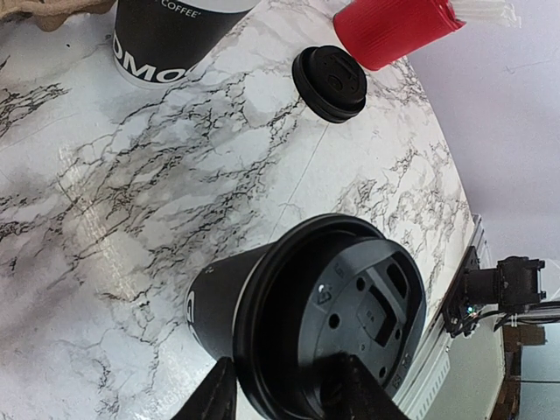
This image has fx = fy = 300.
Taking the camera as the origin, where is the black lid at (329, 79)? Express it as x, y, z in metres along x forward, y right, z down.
(0.268, 0.043, -0.134)
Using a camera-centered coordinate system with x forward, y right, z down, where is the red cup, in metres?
(0.310, 0.117, -0.232)
